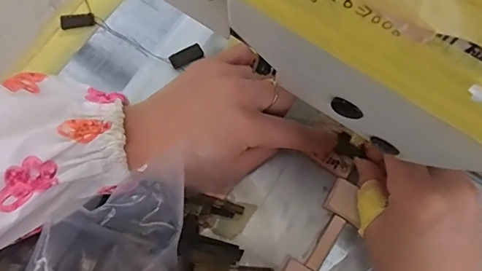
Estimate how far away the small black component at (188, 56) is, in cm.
31.5
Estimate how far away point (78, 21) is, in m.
0.321
